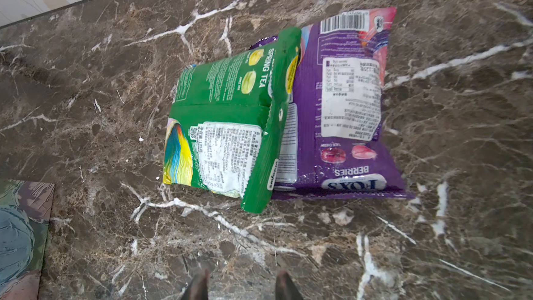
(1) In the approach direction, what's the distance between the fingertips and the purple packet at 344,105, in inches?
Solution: 3.6 inches
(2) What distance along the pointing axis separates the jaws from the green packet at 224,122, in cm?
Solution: 10.4 centimetres
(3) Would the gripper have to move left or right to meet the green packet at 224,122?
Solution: Left
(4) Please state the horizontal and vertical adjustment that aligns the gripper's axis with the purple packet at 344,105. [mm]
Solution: 79 millimetres to the right, 57 millimetres up
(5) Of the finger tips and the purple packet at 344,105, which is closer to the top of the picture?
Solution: The purple packet at 344,105
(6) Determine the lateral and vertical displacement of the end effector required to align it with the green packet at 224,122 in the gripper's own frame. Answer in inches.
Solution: 0.5 inches to the left, 1.7 inches up
